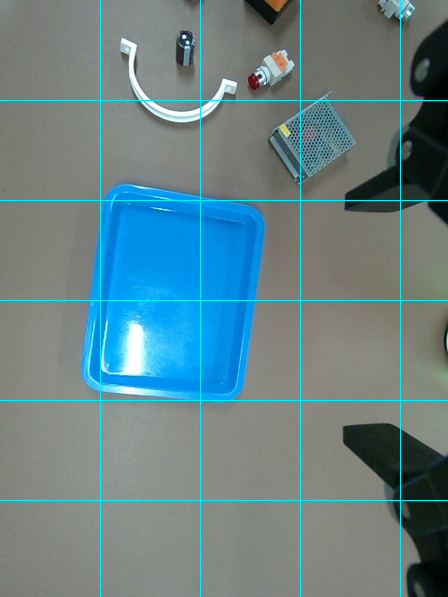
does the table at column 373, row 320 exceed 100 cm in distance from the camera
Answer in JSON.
{"value": false}

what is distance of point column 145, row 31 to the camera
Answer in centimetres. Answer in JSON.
{"value_cm": 60.3}

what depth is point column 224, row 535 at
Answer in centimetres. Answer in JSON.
{"value_cm": 64.2}

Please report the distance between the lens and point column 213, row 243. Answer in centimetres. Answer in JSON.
{"value_cm": 62.8}

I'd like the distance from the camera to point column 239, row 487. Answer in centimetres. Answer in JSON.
{"value_cm": 64.6}

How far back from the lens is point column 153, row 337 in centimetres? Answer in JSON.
{"value_cm": 61.4}

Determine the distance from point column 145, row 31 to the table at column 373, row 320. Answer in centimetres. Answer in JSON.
{"value_cm": 65.0}

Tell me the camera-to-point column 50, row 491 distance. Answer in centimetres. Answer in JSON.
{"value_cm": 59.1}

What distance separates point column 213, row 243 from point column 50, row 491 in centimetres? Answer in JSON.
{"value_cm": 49.2}

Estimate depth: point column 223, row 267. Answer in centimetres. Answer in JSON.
{"value_cm": 63.2}

